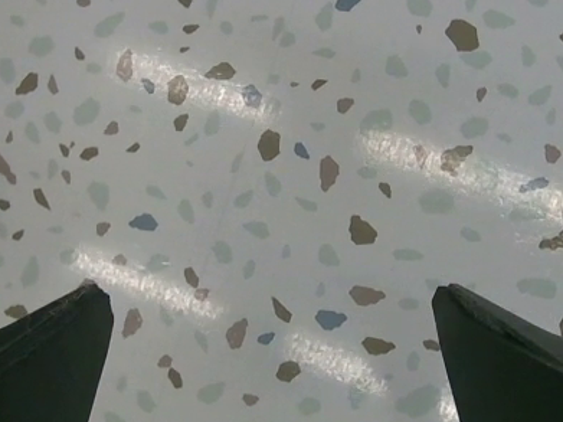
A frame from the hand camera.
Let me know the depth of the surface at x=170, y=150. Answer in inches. Around 14.4 in.
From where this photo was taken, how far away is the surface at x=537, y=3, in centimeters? Around 32.3 cm.
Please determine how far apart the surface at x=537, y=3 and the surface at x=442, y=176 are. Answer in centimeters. Around 11.0 cm.
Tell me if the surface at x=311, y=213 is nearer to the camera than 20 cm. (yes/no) No.
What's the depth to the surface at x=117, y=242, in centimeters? Around 37.4 cm.
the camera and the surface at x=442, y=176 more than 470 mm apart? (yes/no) No.
